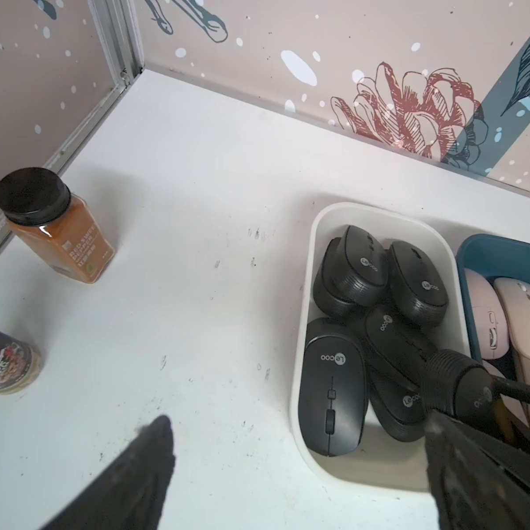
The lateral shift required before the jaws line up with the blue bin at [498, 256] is 25.4 cm right.
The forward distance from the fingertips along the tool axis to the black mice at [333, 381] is 11.3 cm.
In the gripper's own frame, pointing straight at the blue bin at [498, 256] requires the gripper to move down.
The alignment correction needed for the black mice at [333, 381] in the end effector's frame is 3.0 cm right and 10.6 cm down.
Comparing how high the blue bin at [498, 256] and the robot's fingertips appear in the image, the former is higher.
